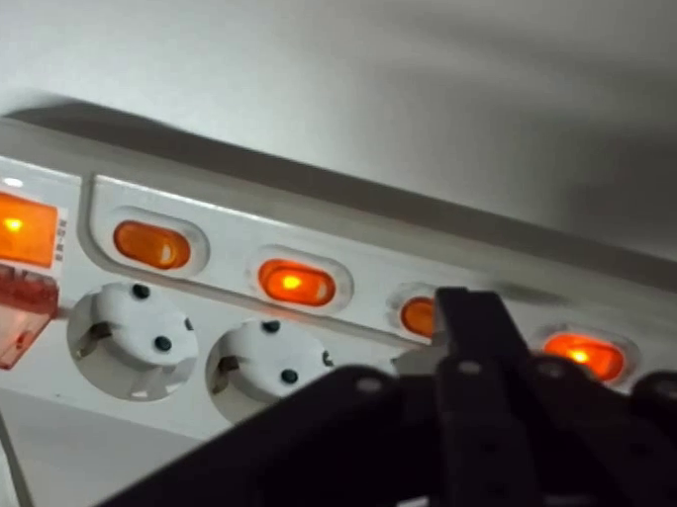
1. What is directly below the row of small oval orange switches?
A row of round power sockets is below the oval switches.
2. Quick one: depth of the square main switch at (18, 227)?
20.9 centimeters
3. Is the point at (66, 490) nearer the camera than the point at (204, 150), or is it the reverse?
the point at (204, 150)
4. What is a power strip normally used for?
It is used to plug several electrical devices into one power supply.
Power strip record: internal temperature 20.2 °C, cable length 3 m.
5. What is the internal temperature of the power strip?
20.2 °C
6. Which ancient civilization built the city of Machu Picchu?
The Inca
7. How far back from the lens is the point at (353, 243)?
20.3 centimeters
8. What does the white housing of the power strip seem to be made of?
Hard plastic
